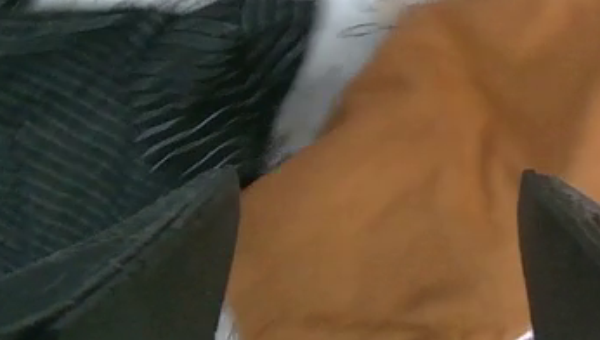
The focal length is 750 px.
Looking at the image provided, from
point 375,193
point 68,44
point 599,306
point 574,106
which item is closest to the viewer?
point 599,306

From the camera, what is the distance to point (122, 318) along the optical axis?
9.7 centimetres

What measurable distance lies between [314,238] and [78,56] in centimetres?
9.6

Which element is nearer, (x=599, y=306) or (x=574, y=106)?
(x=599, y=306)

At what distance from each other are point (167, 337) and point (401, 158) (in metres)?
0.115

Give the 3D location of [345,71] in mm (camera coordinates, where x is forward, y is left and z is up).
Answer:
(238, -15, 32)

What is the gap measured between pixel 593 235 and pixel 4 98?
20.2 cm

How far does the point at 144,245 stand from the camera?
4.10 inches

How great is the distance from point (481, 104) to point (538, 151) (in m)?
0.021

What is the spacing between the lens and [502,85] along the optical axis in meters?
0.208

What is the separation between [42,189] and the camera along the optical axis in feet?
0.838

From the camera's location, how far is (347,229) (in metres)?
0.224

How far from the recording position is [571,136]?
200 mm

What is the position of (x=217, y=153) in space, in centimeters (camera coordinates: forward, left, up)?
(23.7, 2.5, 0.6)

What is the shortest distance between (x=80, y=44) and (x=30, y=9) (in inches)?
1.14

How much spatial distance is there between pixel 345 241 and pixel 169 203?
108 mm

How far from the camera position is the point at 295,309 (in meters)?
0.232

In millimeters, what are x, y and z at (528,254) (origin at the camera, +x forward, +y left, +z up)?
(141, -44, -16)

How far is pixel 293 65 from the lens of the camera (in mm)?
238

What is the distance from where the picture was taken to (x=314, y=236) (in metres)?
0.226

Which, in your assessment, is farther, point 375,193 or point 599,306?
point 375,193

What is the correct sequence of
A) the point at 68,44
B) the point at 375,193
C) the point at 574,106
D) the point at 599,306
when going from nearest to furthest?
the point at 599,306
the point at 574,106
the point at 375,193
the point at 68,44

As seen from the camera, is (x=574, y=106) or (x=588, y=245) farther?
(x=574, y=106)
